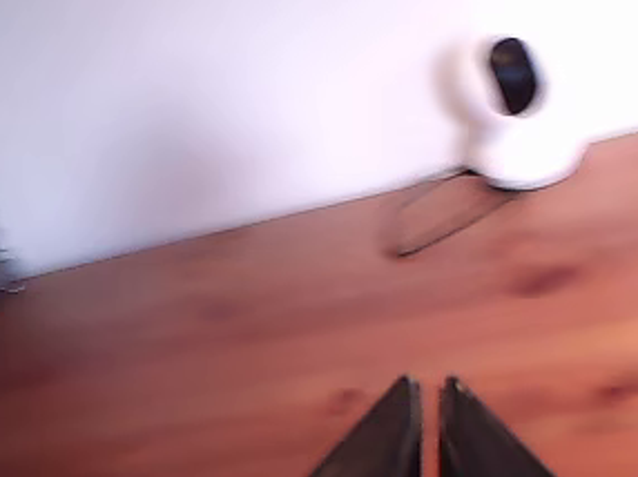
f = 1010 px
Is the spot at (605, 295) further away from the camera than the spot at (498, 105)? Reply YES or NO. NO.
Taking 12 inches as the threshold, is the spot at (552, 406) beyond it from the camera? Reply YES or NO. YES.
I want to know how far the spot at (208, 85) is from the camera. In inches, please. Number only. 36.1
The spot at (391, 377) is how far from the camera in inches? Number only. 23.4
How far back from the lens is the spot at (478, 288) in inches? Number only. 25.6
